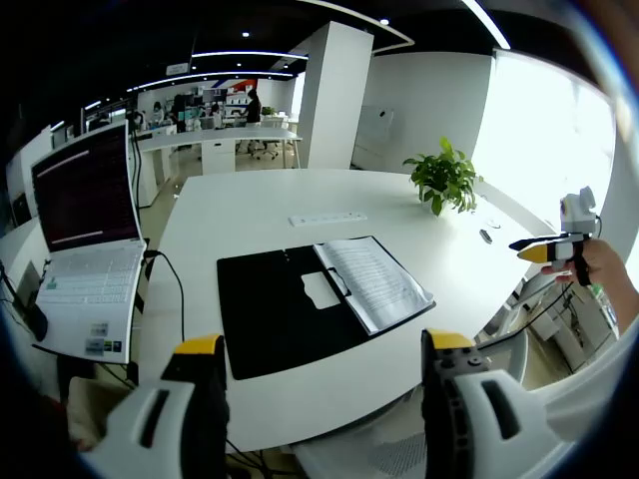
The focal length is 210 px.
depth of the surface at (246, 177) Looks like 101.1cm.
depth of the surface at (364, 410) Looks like 25.9cm.
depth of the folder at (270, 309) Looks like 41.2cm.
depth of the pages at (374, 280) Looks like 51.0cm.
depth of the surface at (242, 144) Looks like 416.1cm.
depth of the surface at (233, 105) Looks like 451.0cm.
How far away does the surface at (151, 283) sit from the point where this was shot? Estimated at 39.0cm.
